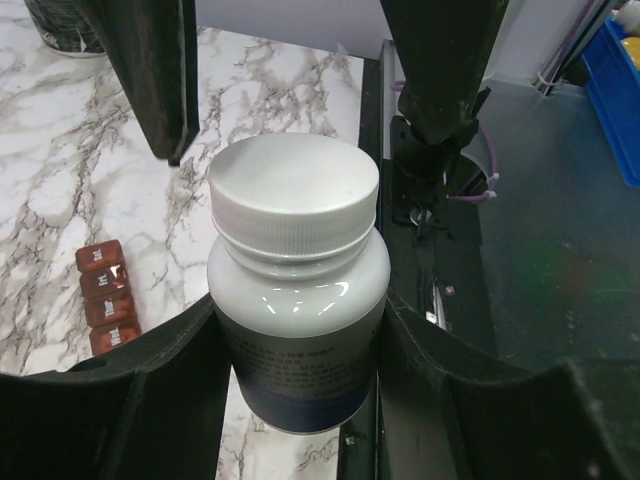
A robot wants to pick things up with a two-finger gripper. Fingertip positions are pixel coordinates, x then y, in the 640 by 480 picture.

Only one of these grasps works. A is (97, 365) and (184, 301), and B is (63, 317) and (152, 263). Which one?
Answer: B

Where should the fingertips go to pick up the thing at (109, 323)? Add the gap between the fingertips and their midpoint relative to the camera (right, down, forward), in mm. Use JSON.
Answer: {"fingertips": [[75, 308], [145, 287]], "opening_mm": 61, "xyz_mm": [-199, 50, 366]}

